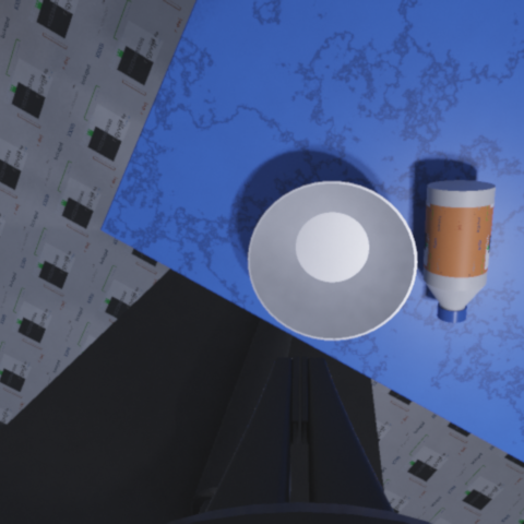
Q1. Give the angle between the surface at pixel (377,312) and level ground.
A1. 57 degrees

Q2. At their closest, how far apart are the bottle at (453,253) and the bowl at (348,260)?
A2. 2.2 cm

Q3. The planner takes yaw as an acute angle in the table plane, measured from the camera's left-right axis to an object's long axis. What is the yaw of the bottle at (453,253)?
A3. 86 degrees

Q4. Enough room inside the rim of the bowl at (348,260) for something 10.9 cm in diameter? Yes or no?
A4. Yes

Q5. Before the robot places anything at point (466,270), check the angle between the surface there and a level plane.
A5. 6 degrees

